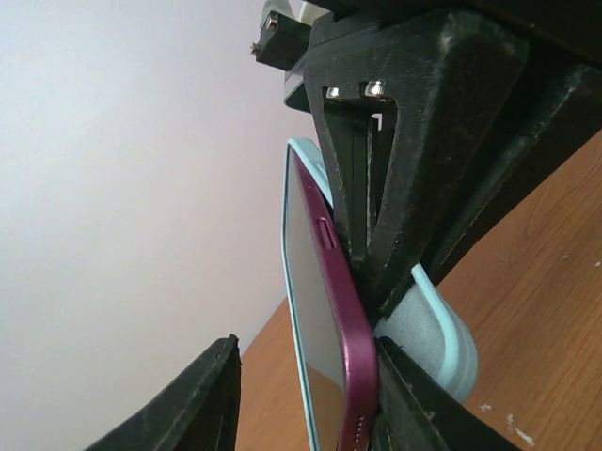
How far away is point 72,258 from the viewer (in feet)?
1.785

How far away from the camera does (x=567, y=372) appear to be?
0.200m

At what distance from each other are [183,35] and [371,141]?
0.575 meters

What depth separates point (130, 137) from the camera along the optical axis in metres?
0.559

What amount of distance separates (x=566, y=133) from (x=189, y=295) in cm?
57.9

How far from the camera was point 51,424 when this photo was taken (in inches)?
21.50

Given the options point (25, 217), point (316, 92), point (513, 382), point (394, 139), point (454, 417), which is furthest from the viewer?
point (25, 217)

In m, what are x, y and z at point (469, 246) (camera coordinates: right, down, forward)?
(0.045, 0.005, 0.096)

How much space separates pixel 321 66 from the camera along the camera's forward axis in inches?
4.08

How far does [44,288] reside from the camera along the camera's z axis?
535 mm

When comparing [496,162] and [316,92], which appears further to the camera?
[316,92]

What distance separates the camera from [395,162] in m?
0.082

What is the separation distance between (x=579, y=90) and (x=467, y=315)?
24.3cm

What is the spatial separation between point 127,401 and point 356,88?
2.100ft

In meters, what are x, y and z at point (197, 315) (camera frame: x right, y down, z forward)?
(-0.164, 0.144, 0.597)

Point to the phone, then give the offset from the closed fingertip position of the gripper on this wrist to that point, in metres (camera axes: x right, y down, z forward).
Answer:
(340, 310), offset (0.009, -0.015, -0.010)

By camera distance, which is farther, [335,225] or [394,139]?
[335,225]

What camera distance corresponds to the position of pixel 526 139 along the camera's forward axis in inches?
3.15
